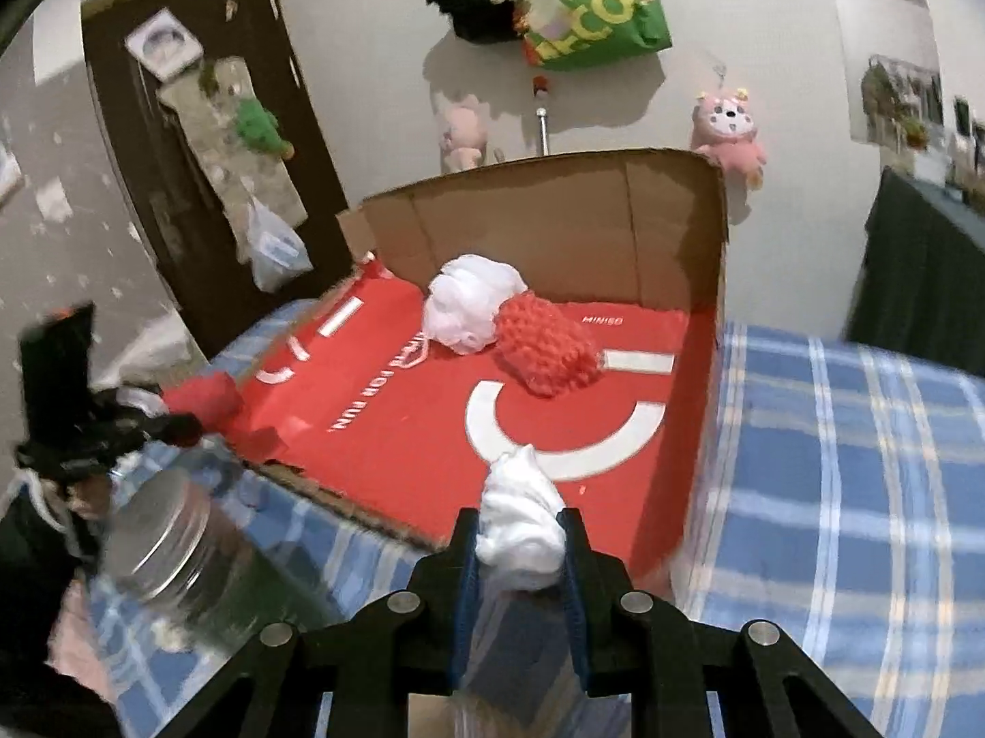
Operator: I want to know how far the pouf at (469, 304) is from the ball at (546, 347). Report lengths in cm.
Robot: I get 8.9 cm.
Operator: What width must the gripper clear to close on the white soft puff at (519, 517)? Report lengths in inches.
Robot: Maybe 0.8 in.
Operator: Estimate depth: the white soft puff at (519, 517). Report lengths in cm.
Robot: Estimated at 10.7 cm.
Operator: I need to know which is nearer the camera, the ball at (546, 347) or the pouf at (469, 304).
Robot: The ball is in front.
